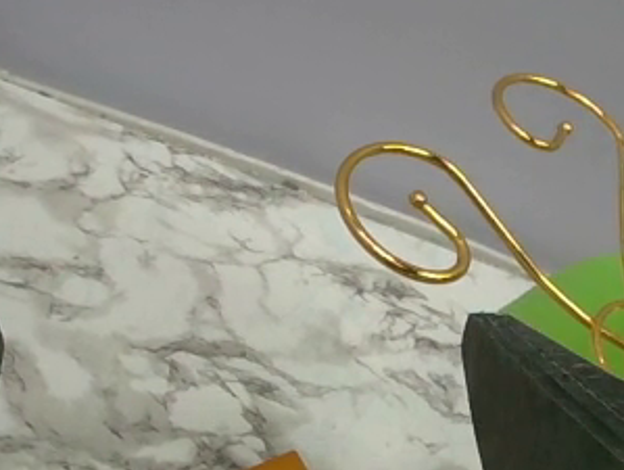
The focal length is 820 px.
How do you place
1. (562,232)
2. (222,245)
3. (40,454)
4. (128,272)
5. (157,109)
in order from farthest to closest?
(562,232) → (157,109) → (222,245) → (128,272) → (40,454)

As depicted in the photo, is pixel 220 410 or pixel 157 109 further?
pixel 157 109

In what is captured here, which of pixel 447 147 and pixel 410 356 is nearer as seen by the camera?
pixel 410 356

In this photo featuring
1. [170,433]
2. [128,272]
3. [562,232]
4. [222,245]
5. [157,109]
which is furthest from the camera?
[562,232]

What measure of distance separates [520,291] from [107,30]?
0.450m

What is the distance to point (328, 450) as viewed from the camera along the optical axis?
0.587m

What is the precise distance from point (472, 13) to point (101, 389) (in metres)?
0.399

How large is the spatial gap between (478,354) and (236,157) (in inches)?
24.63

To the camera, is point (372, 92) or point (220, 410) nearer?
point (220, 410)

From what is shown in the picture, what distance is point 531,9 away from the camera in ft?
2.101

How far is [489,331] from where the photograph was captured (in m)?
0.136

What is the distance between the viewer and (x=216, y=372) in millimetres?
590

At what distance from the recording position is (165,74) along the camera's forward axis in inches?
27.90

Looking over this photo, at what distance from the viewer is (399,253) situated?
0.760m

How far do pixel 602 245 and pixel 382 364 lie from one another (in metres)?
0.288

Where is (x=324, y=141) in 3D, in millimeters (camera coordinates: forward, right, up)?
(749, 10, 86)

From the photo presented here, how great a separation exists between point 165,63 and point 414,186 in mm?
256

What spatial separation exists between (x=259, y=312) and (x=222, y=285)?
0.120 ft

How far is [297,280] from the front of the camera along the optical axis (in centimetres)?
68.2

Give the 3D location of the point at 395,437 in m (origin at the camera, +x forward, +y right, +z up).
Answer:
(0.620, 0.062, -0.153)

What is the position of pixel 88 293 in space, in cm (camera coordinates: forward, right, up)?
(59.0, -16.3, -4.3)

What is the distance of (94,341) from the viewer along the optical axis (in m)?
0.565

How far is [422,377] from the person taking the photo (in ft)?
2.202
